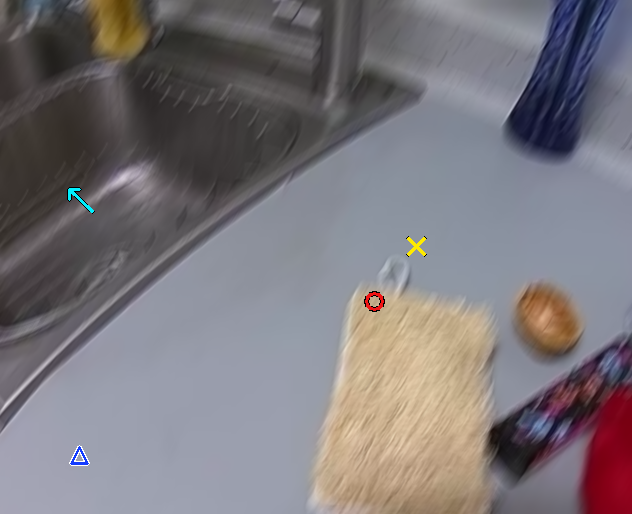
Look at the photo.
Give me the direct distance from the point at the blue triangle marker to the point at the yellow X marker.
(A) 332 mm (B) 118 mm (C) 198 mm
C
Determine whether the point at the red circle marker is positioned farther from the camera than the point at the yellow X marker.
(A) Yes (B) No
B
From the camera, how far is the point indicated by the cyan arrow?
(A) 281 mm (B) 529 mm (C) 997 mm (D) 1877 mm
B
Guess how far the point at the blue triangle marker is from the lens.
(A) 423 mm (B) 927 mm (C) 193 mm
C
